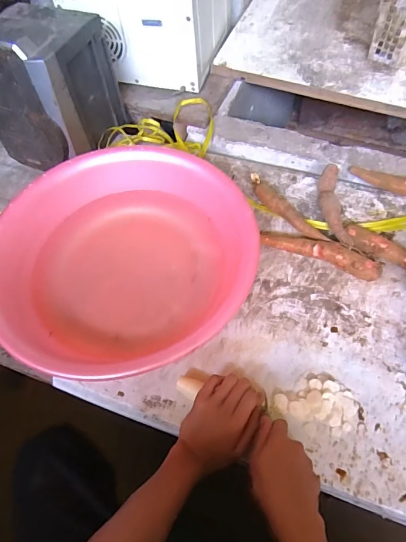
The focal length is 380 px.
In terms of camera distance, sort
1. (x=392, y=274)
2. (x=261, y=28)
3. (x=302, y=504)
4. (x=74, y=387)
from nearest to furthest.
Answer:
(x=302, y=504) < (x=74, y=387) < (x=392, y=274) < (x=261, y=28)

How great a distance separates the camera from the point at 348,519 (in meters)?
0.966

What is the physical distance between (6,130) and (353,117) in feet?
4.419

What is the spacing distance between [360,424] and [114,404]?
361 millimetres

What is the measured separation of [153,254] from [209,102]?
41.1 centimetres

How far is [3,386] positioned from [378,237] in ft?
3.877

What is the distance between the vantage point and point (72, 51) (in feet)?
2.210

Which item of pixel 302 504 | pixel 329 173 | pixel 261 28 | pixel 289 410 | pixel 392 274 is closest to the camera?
pixel 302 504

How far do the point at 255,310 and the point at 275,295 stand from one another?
45 millimetres

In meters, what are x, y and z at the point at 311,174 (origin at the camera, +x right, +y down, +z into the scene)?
(0.229, -0.204, 0.796)

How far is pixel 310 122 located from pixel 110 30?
1.060 meters

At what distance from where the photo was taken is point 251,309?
0.634m

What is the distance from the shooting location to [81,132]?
763 millimetres

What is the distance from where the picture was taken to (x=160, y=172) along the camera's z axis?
2.282 ft

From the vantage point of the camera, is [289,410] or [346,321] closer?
[289,410]

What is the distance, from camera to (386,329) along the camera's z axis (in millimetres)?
604

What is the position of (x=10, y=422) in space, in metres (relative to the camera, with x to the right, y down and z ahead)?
(-0.623, 0.491, 1.220)

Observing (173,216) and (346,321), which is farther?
(173,216)

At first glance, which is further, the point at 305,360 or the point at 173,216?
the point at 173,216

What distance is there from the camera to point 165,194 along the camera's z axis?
2.328 ft

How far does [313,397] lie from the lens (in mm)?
541

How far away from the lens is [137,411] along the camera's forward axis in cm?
56.9

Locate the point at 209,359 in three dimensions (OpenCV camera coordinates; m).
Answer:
(0.011, 0.139, 0.591)
